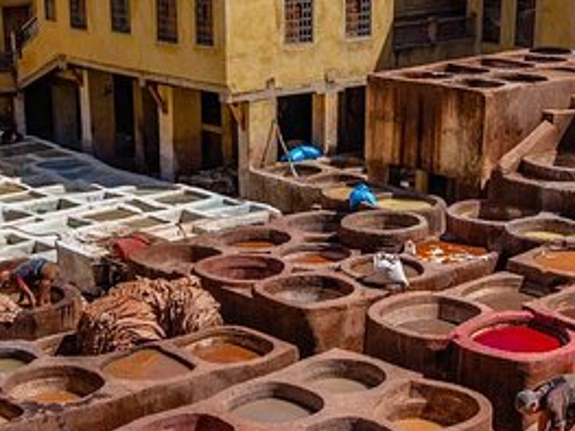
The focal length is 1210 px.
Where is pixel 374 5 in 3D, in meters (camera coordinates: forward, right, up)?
(33.51, 2.38, 5.71)

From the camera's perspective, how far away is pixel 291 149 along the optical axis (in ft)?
104

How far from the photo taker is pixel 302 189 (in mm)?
27921

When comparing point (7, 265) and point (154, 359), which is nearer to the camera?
point (154, 359)

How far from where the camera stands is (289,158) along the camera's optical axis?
99.2 feet

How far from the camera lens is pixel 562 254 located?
20915 millimetres

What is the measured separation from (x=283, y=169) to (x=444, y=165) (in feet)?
21.3

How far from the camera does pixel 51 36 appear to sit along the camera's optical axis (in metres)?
37.3

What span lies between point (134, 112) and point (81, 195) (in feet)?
20.1

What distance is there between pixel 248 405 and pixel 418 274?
5.03 meters

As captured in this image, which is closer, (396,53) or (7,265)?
(7,265)

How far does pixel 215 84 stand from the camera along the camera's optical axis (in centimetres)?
3109

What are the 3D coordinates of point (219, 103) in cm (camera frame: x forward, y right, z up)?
(3385, -190, 309)

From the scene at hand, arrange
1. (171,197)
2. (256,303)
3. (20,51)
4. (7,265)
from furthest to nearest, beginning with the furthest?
1. (20,51)
2. (171,197)
3. (7,265)
4. (256,303)

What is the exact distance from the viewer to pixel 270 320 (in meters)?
18.6

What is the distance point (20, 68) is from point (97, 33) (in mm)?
4940

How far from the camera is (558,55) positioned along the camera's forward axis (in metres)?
30.6

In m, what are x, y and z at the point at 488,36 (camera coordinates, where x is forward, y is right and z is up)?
(37.95, 6.21, 5.51)

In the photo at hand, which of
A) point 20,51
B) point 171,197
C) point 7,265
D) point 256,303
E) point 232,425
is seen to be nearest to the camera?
point 232,425

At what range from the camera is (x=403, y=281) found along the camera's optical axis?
63.3 feet

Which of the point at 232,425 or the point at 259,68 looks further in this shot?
the point at 259,68

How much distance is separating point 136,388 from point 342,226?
24.5ft

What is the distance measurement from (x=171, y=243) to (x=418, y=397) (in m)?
7.85
